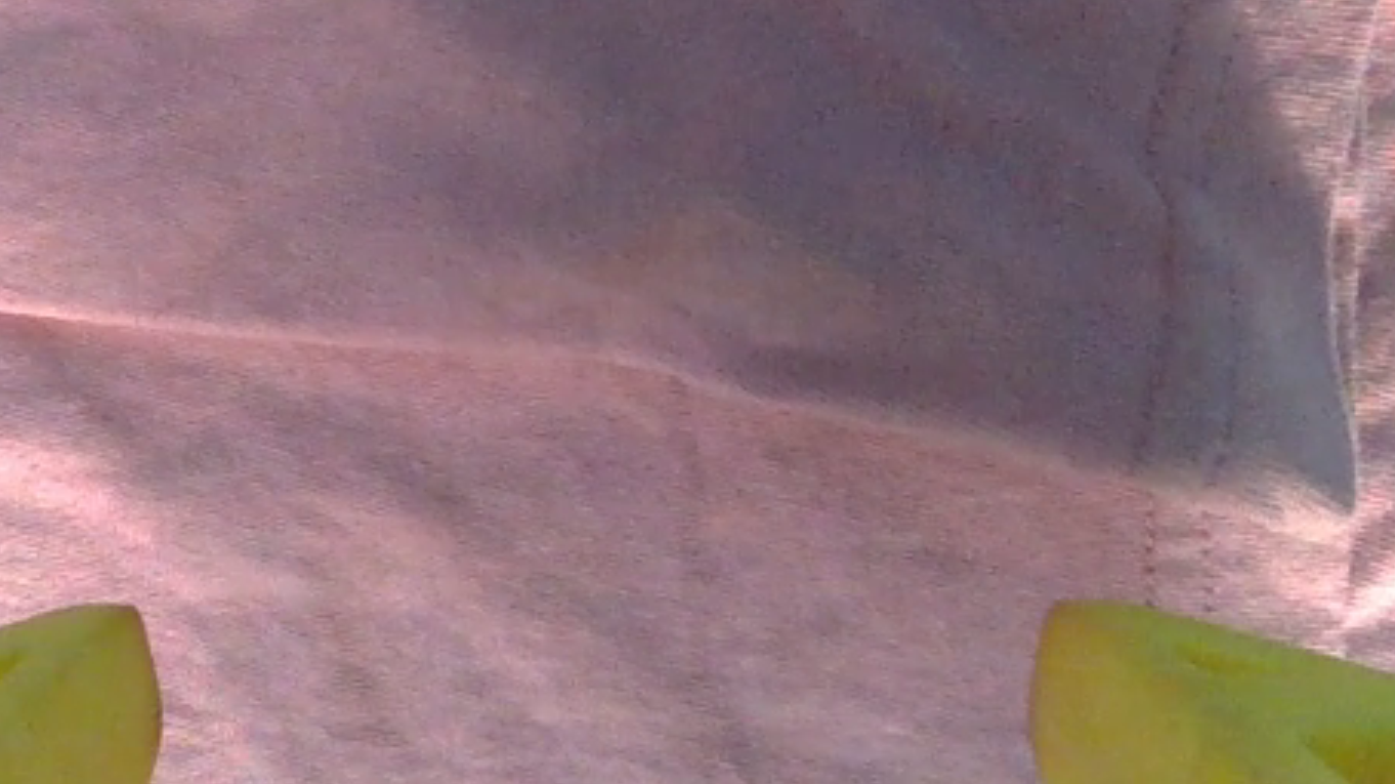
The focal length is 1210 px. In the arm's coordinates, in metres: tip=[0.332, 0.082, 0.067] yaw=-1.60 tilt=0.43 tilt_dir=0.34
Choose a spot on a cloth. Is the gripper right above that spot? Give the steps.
Cloth: at (591, 112)
Spot straight below the gripper: (663, 473)
Error right in the picture ~ -0.008 m
Error up in the picture ~ 0.045 m
Picture right, in the arm's axes = (cos(yaw), sin(yaw)) = (cos(-1.60), sin(-1.60)) = (-0.029, -1.000)
Picture up, in the arm's axes = (-sin(yaw), cos(yaw)) = (1.000, -0.029)
Move = error right * picture right + error up * picture up = -0.008 * (-0.029, -1.000) + 0.045 * (1.000, -0.029) = (0.045, 0.007) m
Target = tip + move = (0.332, 0.082) + (0.045, 0.007) = (0.377, 0.089) m
Distance to move = sqrt(0.045**2 + 0.007**2) = 0.046 m
Lined up (within 0.02 m)? 0.046 >= 0.02, so no
